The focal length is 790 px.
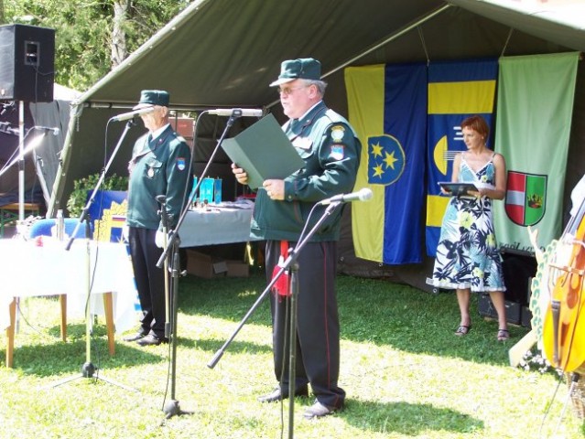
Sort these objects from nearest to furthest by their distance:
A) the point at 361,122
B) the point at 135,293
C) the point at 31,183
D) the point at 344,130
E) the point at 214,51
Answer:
the point at 344,130, the point at 135,293, the point at 214,51, the point at 361,122, the point at 31,183

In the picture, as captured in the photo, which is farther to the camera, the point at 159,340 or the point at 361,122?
the point at 361,122

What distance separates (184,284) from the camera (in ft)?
27.0

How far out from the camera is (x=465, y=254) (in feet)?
18.9

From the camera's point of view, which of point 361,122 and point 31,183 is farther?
point 31,183

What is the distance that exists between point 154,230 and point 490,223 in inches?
95.3

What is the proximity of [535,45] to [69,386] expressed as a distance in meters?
4.60

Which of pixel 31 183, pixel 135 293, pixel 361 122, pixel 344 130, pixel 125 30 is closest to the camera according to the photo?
pixel 344 130

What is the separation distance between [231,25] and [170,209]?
5.50 ft

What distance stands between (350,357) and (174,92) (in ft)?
11.2

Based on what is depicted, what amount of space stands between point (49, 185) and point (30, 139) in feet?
2.50

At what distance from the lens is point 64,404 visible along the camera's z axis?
427 centimetres

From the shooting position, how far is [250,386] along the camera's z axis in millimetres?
4605

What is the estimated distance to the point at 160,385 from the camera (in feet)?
15.2

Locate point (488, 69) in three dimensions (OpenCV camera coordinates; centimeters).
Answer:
(171, -132, 692)

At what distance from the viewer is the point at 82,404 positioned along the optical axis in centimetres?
427

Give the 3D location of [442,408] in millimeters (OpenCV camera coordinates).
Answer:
(810, 1020, 4270)

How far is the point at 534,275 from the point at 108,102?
13.4 ft

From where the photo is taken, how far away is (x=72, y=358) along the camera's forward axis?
5277 mm

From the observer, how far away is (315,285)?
3.95 metres

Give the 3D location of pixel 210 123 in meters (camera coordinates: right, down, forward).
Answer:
(-0.93, -1.08, 8.94)

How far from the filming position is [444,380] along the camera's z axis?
4.77 metres
